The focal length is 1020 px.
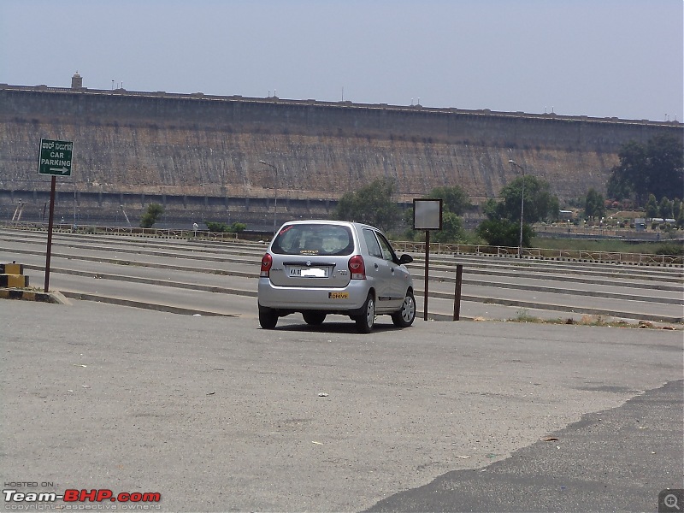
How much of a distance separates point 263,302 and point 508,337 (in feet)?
12.3

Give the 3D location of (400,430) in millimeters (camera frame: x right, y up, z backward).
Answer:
(433, -1285, -7539)

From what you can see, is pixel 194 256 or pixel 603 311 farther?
pixel 194 256

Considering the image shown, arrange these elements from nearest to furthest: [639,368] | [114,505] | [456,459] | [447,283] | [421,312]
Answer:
[114,505]
[456,459]
[639,368]
[421,312]
[447,283]

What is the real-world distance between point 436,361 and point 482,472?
18.2 feet

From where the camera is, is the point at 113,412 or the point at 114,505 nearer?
the point at 114,505

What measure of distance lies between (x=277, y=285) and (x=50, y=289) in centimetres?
1014

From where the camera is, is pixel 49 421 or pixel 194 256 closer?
pixel 49 421

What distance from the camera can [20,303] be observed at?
1848 cm

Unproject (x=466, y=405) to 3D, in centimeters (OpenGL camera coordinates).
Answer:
(107, -129, -880)

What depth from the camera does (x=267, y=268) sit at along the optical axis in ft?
48.6

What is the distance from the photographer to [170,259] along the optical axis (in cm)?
4547

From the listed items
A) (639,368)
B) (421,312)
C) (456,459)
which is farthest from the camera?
(421,312)

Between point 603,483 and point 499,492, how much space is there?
2.35 feet

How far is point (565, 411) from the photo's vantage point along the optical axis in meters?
8.70

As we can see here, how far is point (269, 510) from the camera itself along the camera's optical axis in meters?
5.30

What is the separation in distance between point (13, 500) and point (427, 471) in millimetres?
2444

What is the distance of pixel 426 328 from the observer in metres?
17.0

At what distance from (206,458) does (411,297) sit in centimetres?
1131

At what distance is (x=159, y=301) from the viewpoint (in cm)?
2348

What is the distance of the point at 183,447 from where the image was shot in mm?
6578

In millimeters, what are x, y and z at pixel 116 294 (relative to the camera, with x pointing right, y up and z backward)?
(-5529, -934, -25047)

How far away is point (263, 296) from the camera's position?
14.8 meters
